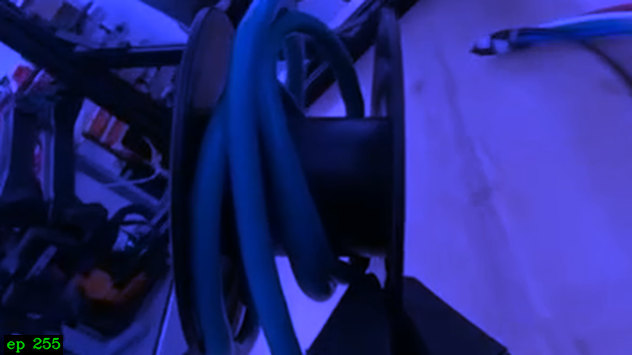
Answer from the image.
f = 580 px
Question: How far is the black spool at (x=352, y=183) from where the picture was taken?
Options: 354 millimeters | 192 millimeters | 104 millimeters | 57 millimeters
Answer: 104 millimeters

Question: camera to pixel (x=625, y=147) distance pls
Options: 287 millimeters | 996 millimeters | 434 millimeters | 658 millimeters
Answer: 287 millimeters

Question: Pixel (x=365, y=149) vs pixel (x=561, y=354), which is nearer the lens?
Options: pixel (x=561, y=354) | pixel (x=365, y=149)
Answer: pixel (x=365, y=149)

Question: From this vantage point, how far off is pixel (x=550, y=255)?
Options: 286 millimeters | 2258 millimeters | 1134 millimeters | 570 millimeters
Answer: 286 millimeters

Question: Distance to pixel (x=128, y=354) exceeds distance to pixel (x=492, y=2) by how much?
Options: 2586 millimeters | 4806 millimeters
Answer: 2586 millimeters

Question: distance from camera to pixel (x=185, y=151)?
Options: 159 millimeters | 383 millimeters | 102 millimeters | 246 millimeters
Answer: 102 millimeters

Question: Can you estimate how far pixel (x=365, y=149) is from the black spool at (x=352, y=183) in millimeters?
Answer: 7 millimeters

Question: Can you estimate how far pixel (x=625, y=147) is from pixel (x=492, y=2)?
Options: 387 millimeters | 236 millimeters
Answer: 236 millimeters

